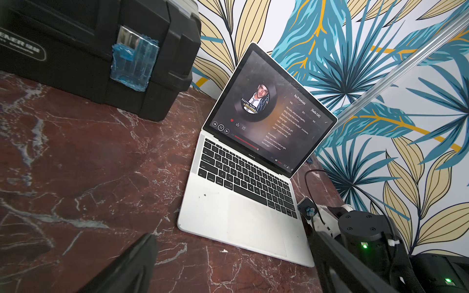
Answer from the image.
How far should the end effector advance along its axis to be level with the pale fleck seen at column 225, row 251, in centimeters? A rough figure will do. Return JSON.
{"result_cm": 10}
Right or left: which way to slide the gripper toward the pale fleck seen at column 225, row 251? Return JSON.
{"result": "left"}
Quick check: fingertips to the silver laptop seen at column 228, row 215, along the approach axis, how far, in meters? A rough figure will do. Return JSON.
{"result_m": 0.15}
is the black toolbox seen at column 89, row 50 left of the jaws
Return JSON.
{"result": true}
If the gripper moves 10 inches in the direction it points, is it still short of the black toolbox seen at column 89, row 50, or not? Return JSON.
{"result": false}
